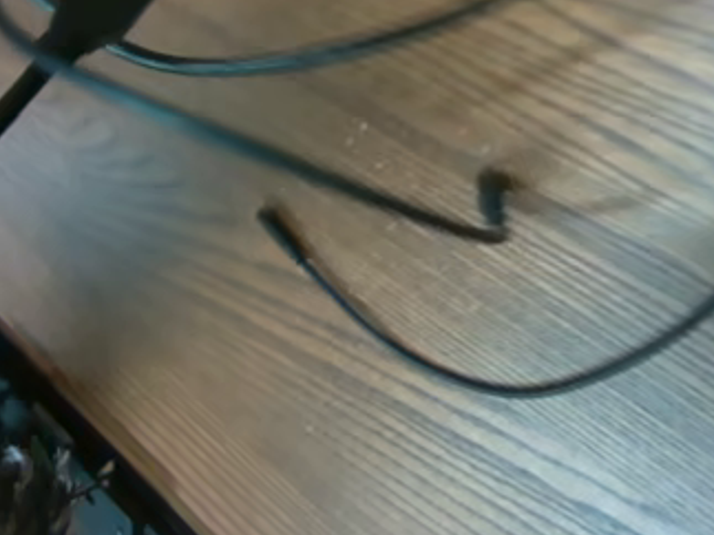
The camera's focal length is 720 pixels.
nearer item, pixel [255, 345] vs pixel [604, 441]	pixel [604, 441]
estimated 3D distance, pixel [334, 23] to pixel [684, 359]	8 in
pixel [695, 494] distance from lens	10 in
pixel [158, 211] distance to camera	17 in
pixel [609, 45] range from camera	10 in
